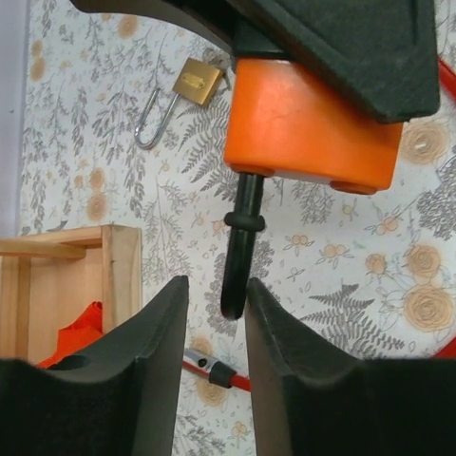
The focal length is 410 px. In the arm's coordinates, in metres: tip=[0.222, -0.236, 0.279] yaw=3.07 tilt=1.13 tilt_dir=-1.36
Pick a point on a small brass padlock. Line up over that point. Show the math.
Small brass padlock: pixel (199, 78)
Spot straight below the gripper: (366, 298)
Gap right in the image ≈ -0.170 m
Gap up in the image ≈ 0.260 m
Image right, in the arm's axes = (cos(yaw), sin(yaw)) = (cos(3.07), sin(3.07)) = (-0.997, 0.072)
Image up, in the arm's axes = (-sin(yaw), cos(yaw)) = (-0.072, -0.997)
Move = gap right × image right + gap up × image up = -0.170 × (-0.997, 0.072) + 0.260 × (-0.072, -0.997) = (0.151, -0.271) m
New position = tip + move = (0.222, -0.236) + (0.151, -0.271) = (0.373, -0.507) m
Length of the move = √(0.151² + (-0.271)²) = 0.310 m
Lined up before the move (within 0.02 m)? 0.310 ≥ 0.02, so no
